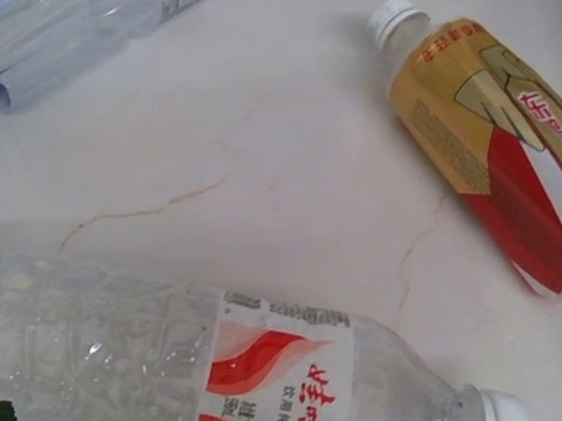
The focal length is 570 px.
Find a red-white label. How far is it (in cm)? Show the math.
Location: (275, 408)
Edge pixels: (208, 383), (349, 411)
Size in the image = sqrt((349 - 208)^2 + (411 - 383)^2) = 144 px
Real size ≈ 4.4 cm
Distance = focal length * real size / size in the image = 570 * 4.4 / 144 = 17.4 cm
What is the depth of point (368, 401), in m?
0.181
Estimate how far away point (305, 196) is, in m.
0.296
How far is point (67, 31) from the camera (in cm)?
28.7
